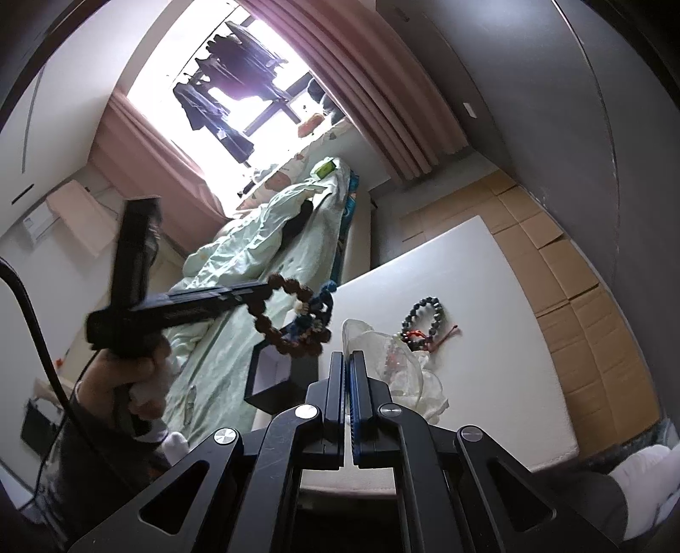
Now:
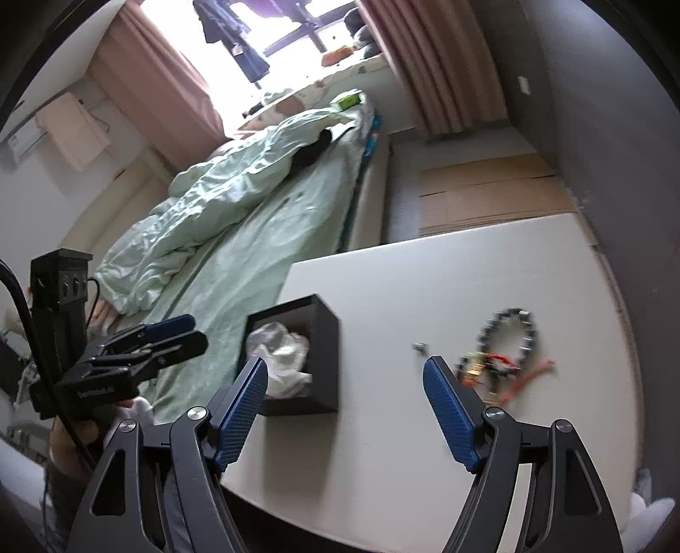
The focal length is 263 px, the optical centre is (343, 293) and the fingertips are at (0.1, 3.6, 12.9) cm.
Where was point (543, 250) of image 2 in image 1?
[455, 250]
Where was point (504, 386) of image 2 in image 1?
[422, 351]
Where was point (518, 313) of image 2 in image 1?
[430, 300]
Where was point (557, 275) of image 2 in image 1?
[464, 265]
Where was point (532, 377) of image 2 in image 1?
[443, 341]
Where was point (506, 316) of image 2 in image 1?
[422, 305]
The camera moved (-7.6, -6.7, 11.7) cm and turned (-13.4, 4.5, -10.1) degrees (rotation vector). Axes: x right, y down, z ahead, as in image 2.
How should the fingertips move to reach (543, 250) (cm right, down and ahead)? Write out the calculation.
Match in image 1: (455, 250)
Lens distortion: too large to triangulate
Estimated depth ~ 22.6 cm
Right of the camera ~ 22.2 cm
Down from the camera ~ -4.7 cm
From the fingertips = (right, down, depth) - fingertips = (22.2, -4.7, 22.6) - (0.1, 3.6, 12.9) = (22.1, -8.3, 9.7) cm
Between the fingers? no
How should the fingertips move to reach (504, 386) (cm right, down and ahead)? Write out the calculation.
Match in image 1: (422, 351)
Lens distortion: too large to triangulate
Estimated depth ~ 18.1 cm
Right of the camera ~ 13.6 cm
Down from the camera ~ 7.9 cm
From the fingertips = (right, down, depth) - fingertips = (13.6, 7.9, 18.1) - (0.1, 3.6, 12.9) = (13.5, 4.3, 5.2) cm
Between the fingers? no
